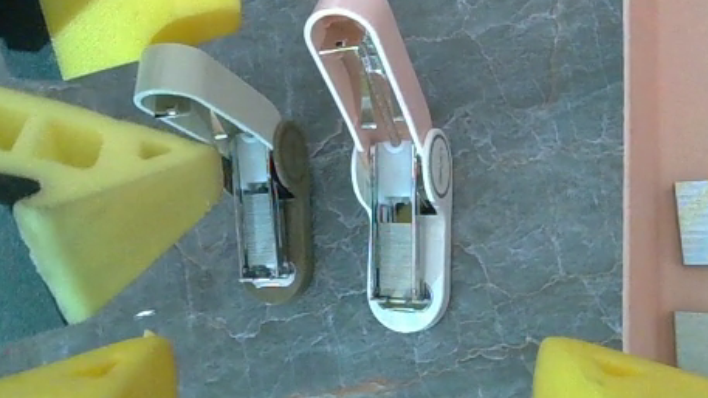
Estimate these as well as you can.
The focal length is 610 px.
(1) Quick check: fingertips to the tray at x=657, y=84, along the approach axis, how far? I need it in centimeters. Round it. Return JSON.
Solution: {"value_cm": 11}
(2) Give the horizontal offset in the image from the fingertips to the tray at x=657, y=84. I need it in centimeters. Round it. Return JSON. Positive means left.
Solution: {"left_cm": -9}
